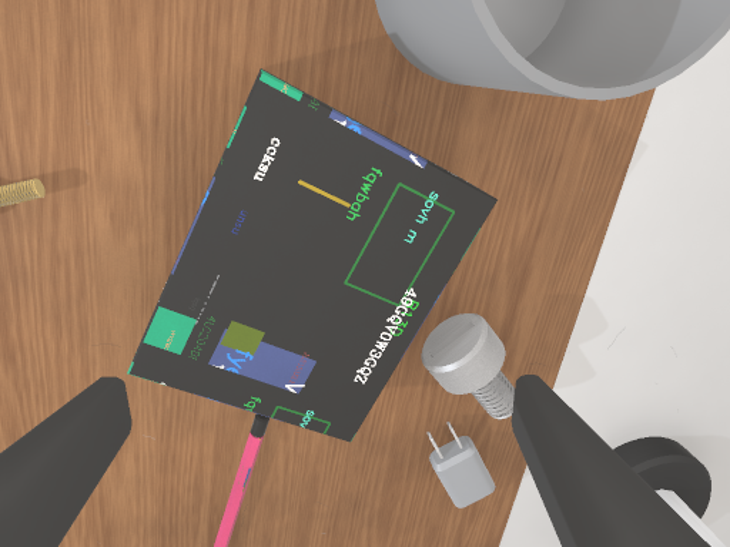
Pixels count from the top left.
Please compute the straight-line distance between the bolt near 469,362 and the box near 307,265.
roughly 9.2 centimetres
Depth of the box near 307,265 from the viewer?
roughly 20.1 centimetres
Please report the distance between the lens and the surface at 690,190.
roughly 27.1 centimetres
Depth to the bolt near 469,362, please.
roughly 23.9 centimetres
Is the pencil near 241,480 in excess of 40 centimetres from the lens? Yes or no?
no
